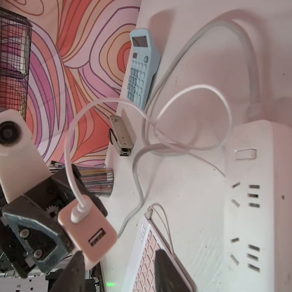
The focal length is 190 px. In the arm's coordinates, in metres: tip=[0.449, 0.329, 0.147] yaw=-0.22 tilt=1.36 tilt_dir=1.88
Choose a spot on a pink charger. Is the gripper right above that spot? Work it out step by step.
Pink charger: at (91, 232)
Where the gripper would land: (263, 265)
Gap right in the image: about -0.042 m
Gap up in the image: about 0.017 m
Image right, in the arm's axes = (cos(yaw), sin(yaw)) = (cos(-0.22), sin(-0.22)) = (0.976, -0.218)
Image up, in the arm's axes = (-sin(yaw), cos(yaw)) = (0.218, 0.976)
Move = gap right * image right + gap up * image up = -0.042 * (0.976, -0.218) + 0.017 * (0.218, 0.976) = (-0.037, 0.026) m
Target = tip + move = (0.449, 0.329) + (-0.037, 0.026) = (0.412, 0.355) m
Length of the move = sqrt((-0.037)^2 + 0.026^2) = 0.045 m
Lined up (within 0.02 m)? 0.045 >= 0.02, so no
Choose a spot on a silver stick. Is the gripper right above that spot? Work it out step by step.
Silver stick: at (122, 133)
Where the gripper would land: (263, 265)
Gap right in the image: about -0.257 m
Gap up in the image: about 0.280 m
Image right, in the arm's axes = (cos(yaw), sin(yaw)) = (cos(-0.22), sin(-0.22)) = (0.976, -0.218)
Image up, in the arm's axes = (-sin(yaw), cos(yaw)) = (0.218, 0.976)
Move = gap right * image right + gap up * image up = -0.257 * (0.976, -0.218) + 0.280 * (0.218, 0.976) = (-0.190, 0.329) m
Target = tip + move = (0.449, 0.329) + (-0.190, 0.329) = (0.259, 0.658) m
Length of the move = sqrt((-0.190)^2 + 0.329^2) = 0.380 m
Lined up (within 0.02 m)? 0.380 >= 0.02, so no
